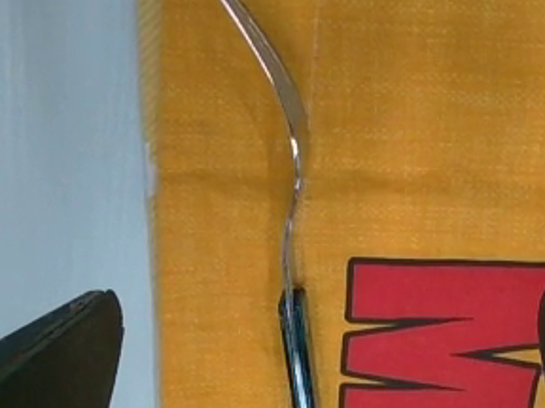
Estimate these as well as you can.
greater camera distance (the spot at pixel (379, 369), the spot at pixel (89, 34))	The spot at pixel (379, 369).
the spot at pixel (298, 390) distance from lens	26 centimetres.
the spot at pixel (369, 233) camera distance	25 centimetres.
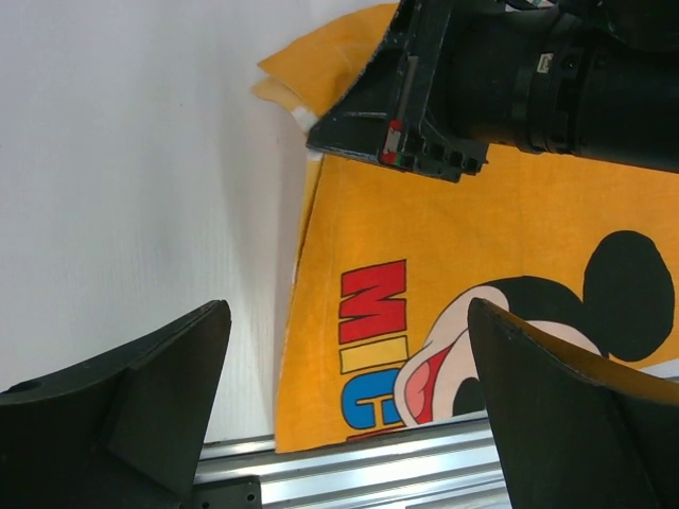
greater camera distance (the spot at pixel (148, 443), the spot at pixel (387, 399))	The spot at pixel (387, 399).
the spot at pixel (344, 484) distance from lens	42 centimetres.
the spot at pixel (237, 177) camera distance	36 centimetres.
